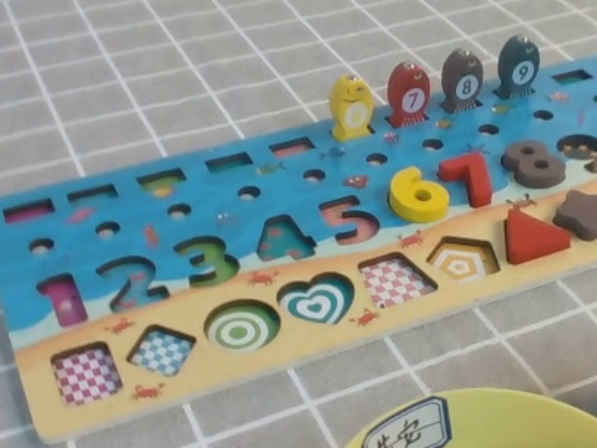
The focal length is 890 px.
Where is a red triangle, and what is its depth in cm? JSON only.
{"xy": [533, 238], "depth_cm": 46.4}
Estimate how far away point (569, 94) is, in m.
0.587
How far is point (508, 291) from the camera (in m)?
0.441
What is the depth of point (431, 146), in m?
0.546
